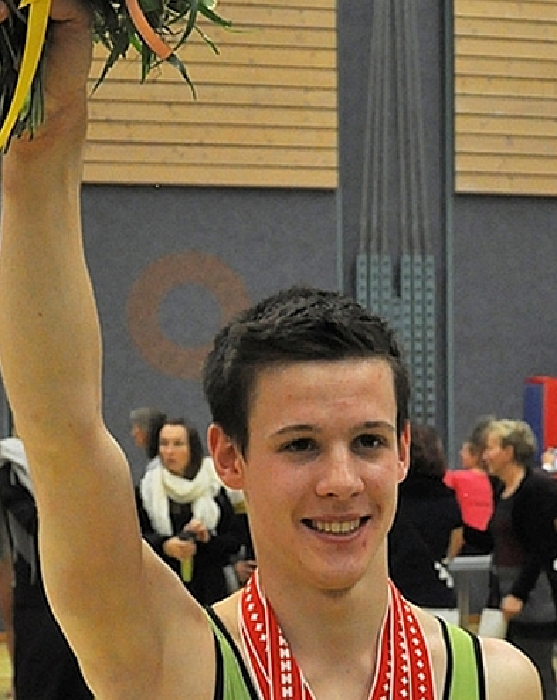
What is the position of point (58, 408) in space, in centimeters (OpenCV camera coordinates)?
(-23, 6, 164)

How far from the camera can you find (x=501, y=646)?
80.3 inches

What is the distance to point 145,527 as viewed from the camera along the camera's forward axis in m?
7.59

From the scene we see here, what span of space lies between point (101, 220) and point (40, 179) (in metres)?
11.0

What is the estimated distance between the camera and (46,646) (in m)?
6.70

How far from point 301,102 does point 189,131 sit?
0.98 m

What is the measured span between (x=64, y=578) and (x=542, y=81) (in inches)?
478

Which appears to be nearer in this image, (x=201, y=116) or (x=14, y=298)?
(x=14, y=298)

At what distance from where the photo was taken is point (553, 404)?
1263 centimetres

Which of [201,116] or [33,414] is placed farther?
[201,116]

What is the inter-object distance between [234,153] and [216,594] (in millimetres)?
5854

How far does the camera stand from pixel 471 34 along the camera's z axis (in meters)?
13.2

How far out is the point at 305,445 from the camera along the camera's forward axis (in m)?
1.85

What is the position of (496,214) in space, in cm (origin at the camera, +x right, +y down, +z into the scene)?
(188, -116, 1328)

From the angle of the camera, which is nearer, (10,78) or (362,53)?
(10,78)

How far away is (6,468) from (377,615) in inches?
198

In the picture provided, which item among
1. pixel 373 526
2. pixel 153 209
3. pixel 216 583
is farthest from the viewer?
pixel 153 209

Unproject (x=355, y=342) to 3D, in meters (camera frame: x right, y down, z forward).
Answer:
(0.09, -0.01, 1.89)

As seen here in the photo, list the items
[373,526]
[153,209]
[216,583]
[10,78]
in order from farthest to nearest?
[153,209] > [216,583] > [373,526] > [10,78]

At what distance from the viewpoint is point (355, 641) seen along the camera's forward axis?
1.94 meters

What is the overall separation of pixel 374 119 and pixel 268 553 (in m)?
11.4

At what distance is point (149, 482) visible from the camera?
7.75 meters

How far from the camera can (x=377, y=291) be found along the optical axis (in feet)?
42.7
